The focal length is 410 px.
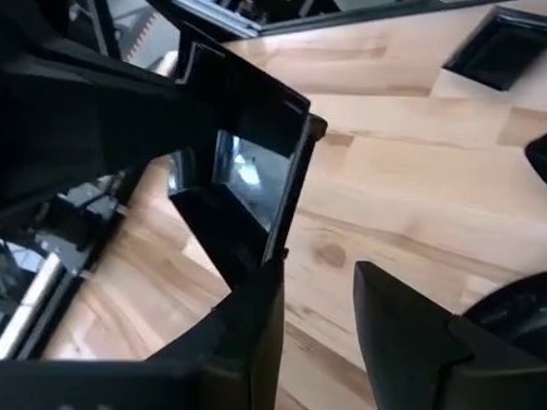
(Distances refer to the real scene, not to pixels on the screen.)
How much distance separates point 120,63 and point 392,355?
0.12 metres

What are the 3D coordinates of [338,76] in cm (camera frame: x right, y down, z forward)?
(7.2, -14.2, 44.9)

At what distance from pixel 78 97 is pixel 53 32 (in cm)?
3.9

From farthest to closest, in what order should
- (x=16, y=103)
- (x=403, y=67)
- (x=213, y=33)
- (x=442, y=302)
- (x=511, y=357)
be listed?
1. (x=213, y=33)
2. (x=403, y=67)
3. (x=442, y=302)
4. (x=16, y=103)
5. (x=511, y=357)

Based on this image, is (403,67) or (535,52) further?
(403,67)

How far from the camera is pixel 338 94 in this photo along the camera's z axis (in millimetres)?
434

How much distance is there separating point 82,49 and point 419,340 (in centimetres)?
13.9

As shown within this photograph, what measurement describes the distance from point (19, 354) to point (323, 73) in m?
0.61

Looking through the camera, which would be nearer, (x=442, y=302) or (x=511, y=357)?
(x=511, y=357)

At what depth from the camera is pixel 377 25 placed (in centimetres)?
44.3

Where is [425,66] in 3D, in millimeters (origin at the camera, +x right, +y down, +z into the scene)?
(140, -127, 369)

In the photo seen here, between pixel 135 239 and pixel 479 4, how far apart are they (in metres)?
0.51

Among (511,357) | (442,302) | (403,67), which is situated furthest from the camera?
(403,67)

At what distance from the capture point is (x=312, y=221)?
1.233 ft

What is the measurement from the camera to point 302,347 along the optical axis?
32.1 cm

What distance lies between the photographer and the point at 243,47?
0.65 m

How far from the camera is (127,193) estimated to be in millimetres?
656

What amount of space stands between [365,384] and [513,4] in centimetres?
32.5

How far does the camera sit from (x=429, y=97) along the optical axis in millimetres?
349

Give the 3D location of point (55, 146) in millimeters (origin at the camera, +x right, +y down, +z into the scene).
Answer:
(-67, -18, 127)

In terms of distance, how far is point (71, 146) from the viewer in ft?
0.42

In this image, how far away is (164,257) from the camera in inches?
20.43

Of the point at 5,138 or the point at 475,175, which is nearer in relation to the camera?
the point at 5,138
